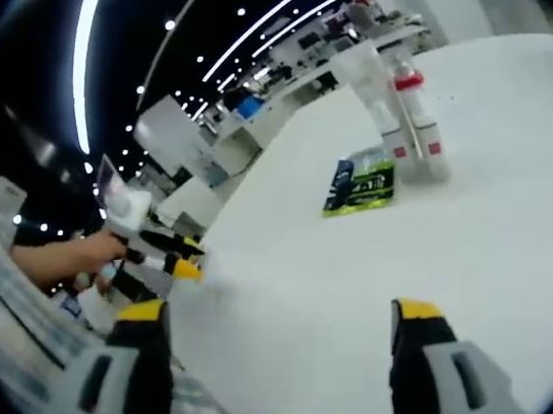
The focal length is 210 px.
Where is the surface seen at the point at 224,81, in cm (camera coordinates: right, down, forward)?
(-139.9, -332.5, 482.2)

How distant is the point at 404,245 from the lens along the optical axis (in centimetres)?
19.6

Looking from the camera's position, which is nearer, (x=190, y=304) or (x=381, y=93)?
(x=381, y=93)

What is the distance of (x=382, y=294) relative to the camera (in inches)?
6.92

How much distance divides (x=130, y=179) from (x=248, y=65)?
4.311 m

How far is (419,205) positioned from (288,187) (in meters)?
0.305

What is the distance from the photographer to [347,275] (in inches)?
8.72

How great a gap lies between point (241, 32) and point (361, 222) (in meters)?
5.501

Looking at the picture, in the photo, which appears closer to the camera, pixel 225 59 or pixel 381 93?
pixel 381 93

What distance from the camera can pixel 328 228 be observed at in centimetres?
29.8

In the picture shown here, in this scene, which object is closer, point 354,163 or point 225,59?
point 354,163

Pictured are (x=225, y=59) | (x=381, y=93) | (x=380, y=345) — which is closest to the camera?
(x=380, y=345)

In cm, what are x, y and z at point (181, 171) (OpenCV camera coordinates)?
(-211.5, -78.3, 437.1)

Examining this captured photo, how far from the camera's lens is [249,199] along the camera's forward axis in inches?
23.23

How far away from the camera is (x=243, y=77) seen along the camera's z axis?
4866 mm

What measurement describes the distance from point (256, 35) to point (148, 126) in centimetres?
354.0

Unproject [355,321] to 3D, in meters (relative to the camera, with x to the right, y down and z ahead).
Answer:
(0.076, 0.111, 0.175)

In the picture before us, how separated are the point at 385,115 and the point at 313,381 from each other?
0.293m

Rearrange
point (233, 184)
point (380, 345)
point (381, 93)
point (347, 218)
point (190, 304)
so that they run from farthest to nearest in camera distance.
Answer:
point (233, 184)
point (190, 304)
point (347, 218)
point (381, 93)
point (380, 345)

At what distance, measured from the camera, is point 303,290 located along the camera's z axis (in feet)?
0.812

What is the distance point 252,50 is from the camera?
445.1 cm

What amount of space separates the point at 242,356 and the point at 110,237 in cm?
26.3

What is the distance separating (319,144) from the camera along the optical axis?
1.750ft
